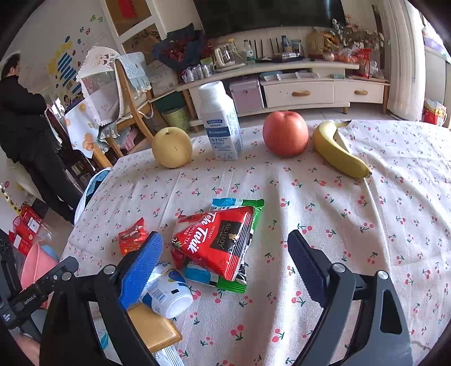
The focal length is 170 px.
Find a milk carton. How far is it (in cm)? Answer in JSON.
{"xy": [220, 121], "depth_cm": 25.3}
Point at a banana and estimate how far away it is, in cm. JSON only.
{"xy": [338, 152], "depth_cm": 21.1}
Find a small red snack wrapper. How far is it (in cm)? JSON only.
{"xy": [132, 236], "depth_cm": 21.8}
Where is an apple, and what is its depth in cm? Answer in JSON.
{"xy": [285, 132], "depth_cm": 24.1}
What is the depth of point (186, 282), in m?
0.18
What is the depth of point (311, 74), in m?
0.97
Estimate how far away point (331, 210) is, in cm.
18.4
